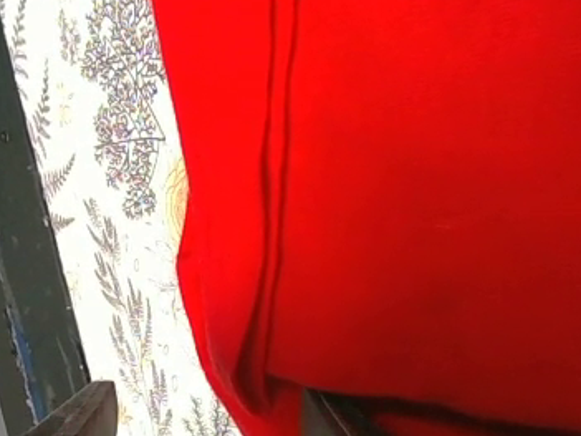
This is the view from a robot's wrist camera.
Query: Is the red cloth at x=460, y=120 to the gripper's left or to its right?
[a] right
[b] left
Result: [a] right
